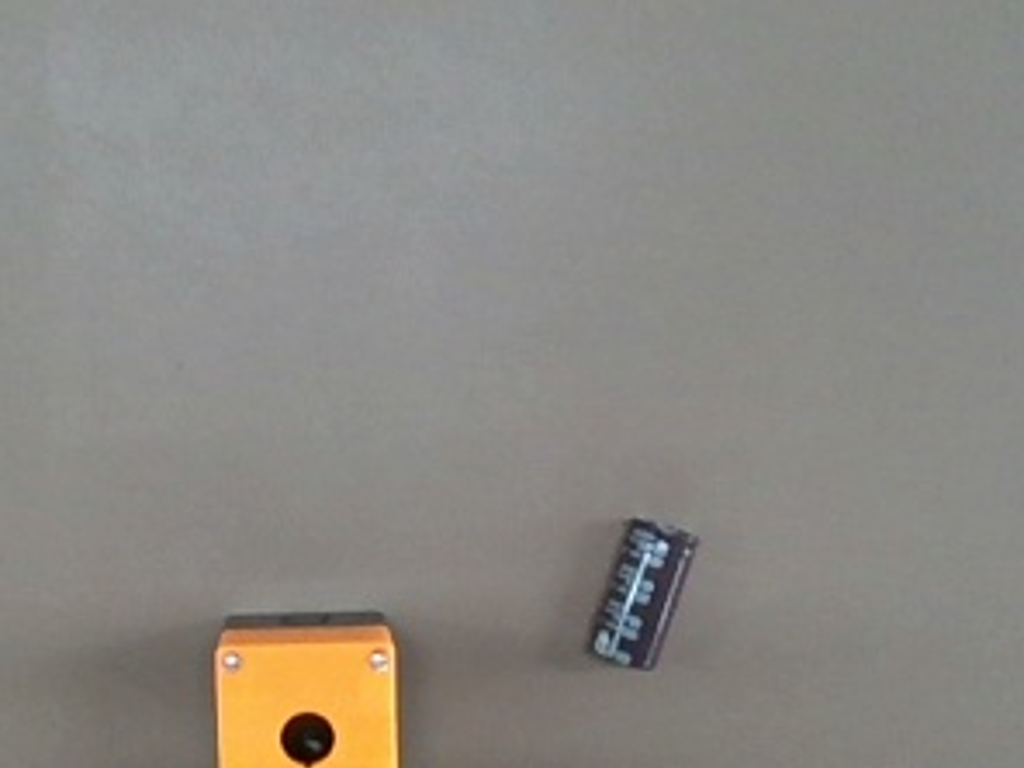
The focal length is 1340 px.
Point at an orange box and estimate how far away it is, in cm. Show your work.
Position in the image: (306, 679)
Edges: (221, 725), (397, 721)
Apparent size = sqrt((397 - 221)**2 + (725 - 721)**2) = 176 px
Physical size ~ 7.1 cm
Distance from the camera = focal length * physical size / apparent size = 1340 * 7.1 / 176 = 54.1 cm
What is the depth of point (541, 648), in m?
0.60
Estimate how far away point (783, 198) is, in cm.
57.9
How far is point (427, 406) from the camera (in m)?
0.59
